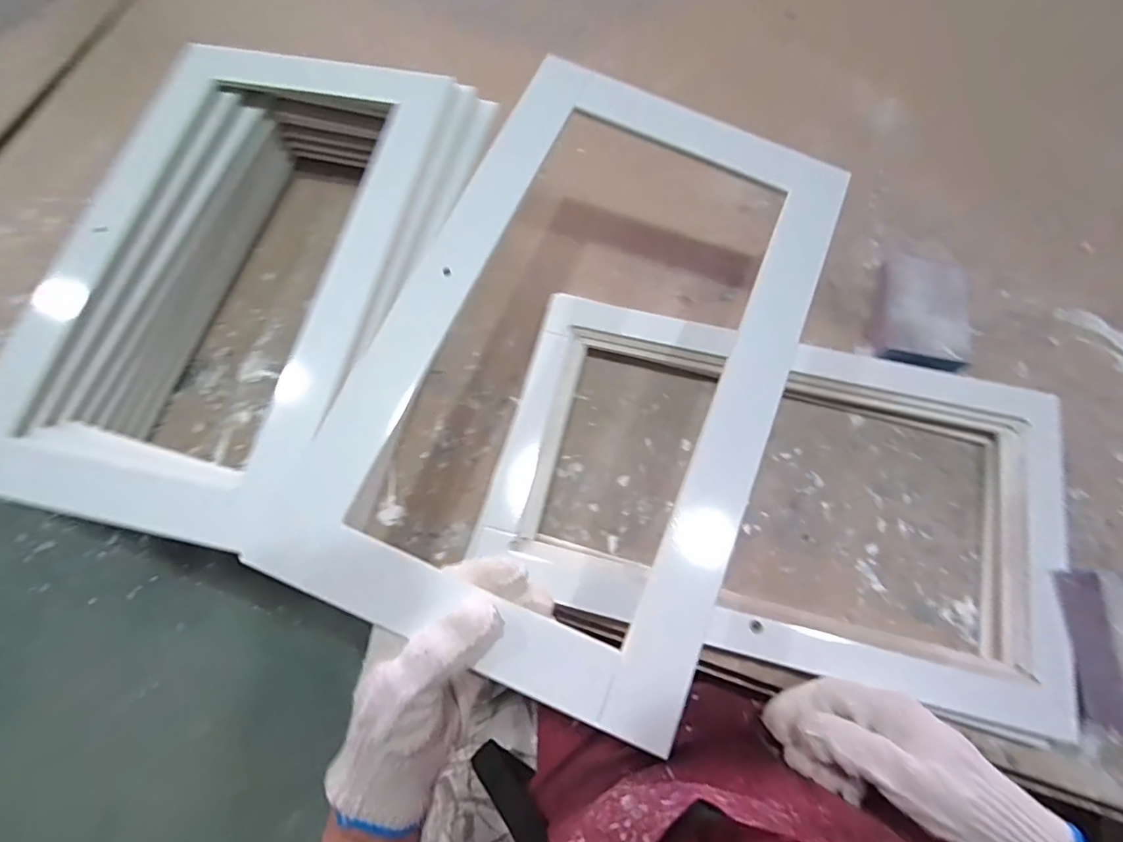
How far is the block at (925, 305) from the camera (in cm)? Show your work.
Edges: (917, 255), (917, 366)
Real size ≈ 9.9 cm
Size in the image = 366 − 255 = 111 px
Focal length ≈ 520 px
Distance from the camera = focal length × real size / size in the image = 520 × 9.9 / 111 = 46.4 cm
